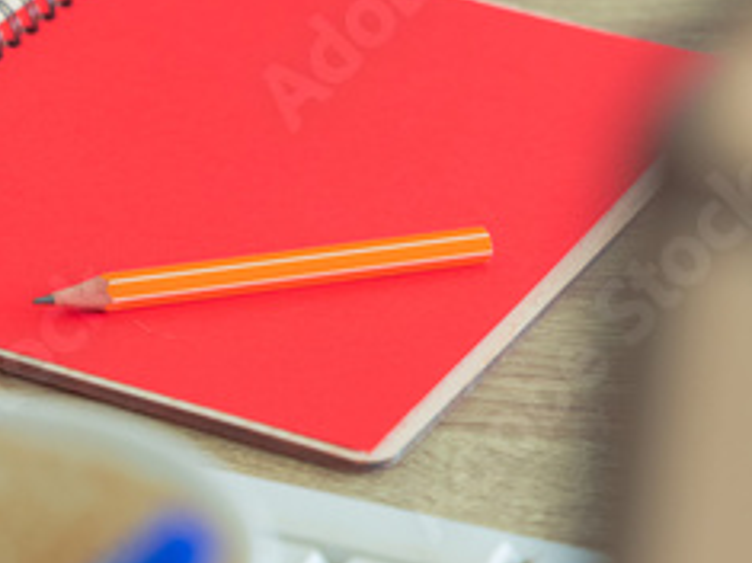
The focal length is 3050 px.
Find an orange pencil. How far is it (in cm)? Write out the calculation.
Pixel: (276, 270)
Opposite edges: (33, 302), (491, 244)
Span in pixels = √((491 − 33)² + (302 − 244)²) = 462 px
Actual span ≈ 9.2 cm
Distance from the camera = focal length × actual span ÷ span in pixels = 3050 × 9.2 ÷ 462 = 60.7 cm
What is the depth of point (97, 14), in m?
0.726
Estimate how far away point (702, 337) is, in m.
0.287
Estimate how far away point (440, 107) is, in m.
0.683
